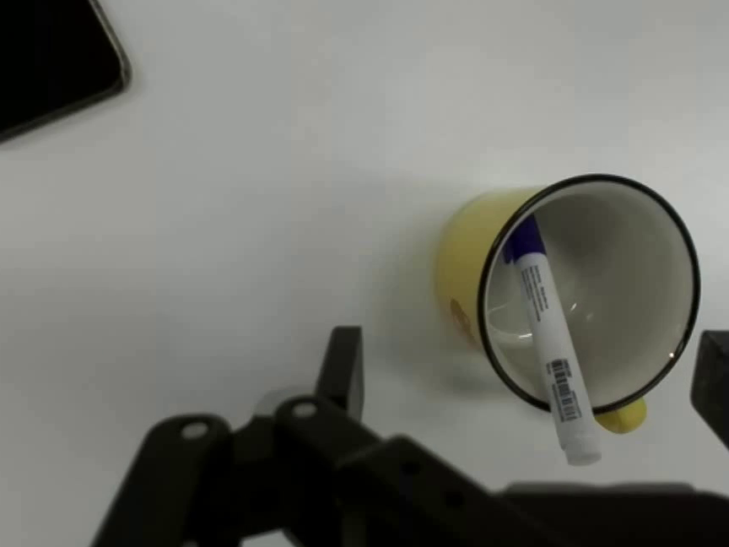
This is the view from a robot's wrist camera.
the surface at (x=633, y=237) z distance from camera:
25.6 cm
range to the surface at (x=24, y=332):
28.6 cm
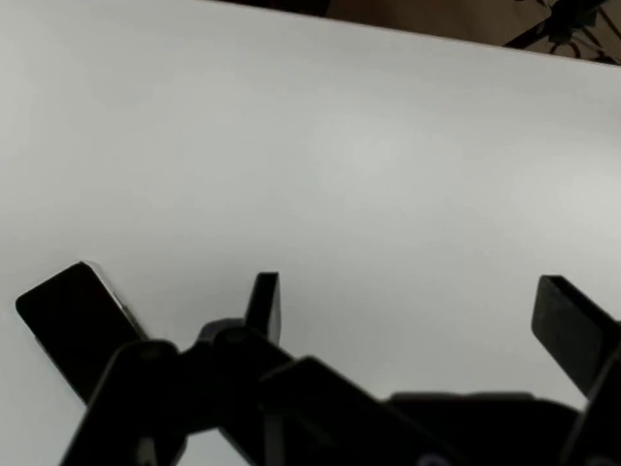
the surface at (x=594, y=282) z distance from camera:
47.2 cm
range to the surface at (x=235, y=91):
41.5 cm
